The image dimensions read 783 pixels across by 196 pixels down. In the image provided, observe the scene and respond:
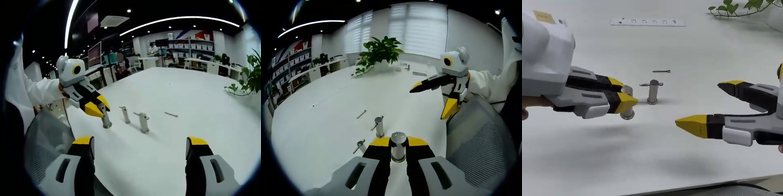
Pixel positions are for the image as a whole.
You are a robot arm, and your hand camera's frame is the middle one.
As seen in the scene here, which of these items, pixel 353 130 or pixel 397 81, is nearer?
pixel 353 130

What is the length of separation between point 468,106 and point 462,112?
0.098 ft

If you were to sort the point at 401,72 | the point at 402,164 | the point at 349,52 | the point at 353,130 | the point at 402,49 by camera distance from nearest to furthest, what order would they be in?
the point at 402,164, the point at 353,130, the point at 401,72, the point at 402,49, the point at 349,52

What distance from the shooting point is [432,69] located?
119.7cm

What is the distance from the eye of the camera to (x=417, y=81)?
2.141 ft

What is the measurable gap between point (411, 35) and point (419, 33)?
0.248 m

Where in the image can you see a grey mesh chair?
(476, 134)

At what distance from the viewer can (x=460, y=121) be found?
0.746ft

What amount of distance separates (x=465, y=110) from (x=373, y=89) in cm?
45.2

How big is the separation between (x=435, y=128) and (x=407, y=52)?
7.711 ft

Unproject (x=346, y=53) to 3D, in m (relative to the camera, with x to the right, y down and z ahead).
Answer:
(-2.287, -2.093, 3.038)

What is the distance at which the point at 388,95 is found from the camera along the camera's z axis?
1.406 feet

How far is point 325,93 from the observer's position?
15.76 inches

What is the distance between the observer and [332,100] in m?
0.346

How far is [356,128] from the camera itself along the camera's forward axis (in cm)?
23.8

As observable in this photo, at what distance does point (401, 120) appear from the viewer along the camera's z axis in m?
0.291

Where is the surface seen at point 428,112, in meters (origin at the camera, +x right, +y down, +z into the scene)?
(0.127, 0.053, 0.336)

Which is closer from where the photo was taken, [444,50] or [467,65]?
[467,65]
